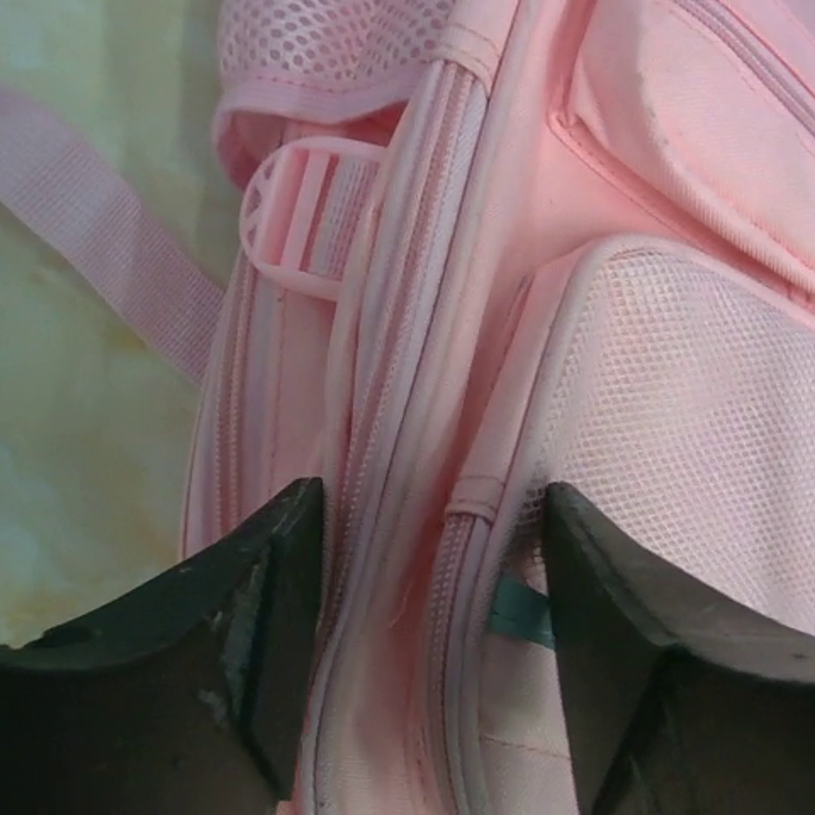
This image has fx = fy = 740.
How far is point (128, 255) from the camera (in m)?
0.191
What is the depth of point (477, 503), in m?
0.127
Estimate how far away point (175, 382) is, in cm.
19.5
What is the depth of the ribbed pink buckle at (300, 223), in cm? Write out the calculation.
Physical span ≈ 3.0 cm
Edges: (283, 285), (325, 137)
Apparent span = √((325 − 283)² + (285 − 137)²) = 154 px
Distance from the camera = focal length × physical span ÷ apparent span = 740 × 3.0 ÷ 154 = 14.4 cm
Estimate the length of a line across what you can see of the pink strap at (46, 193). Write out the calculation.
Physical span ≈ 2.6 cm
Edges: (24, 222), (87, 145)
Apparent span = √((87 − 24)² + (222 − 145)²) = 99 px
